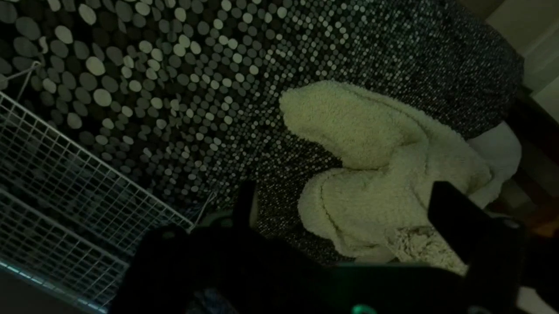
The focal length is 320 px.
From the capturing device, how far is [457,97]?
75.8 centimetres

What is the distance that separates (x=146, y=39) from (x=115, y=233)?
691 mm

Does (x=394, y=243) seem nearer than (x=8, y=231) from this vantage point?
Yes

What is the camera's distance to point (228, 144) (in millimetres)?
872

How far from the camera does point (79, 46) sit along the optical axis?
778 millimetres

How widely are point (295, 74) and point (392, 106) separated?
0.237 m

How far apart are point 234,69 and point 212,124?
160mm

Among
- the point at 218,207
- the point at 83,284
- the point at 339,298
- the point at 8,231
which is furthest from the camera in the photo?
the point at 83,284

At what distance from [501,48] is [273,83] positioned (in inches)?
22.99

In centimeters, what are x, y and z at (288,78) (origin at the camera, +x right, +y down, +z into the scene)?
(1.5, -19.3, 77.1)

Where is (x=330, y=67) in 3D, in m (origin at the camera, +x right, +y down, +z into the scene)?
(0.113, -0.211, 0.747)

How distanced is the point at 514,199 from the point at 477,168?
243 mm

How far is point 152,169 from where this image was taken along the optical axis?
0.938 m

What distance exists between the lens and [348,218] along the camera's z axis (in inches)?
29.13

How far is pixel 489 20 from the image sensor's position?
4.229ft

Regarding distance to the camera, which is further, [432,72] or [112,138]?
[112,138]

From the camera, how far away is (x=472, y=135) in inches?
30.84

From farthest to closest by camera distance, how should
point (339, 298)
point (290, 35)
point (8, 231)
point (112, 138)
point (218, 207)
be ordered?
point (8, 231)
point (218, 207)
point (112, 138)
point (290, 35)
point (339, 298)

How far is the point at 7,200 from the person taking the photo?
1.050 m

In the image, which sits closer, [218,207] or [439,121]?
[439,121]

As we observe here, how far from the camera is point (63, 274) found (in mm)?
1230

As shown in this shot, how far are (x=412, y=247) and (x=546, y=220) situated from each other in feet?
1.076

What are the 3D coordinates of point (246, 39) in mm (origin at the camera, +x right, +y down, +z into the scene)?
(-81, -271, 731)
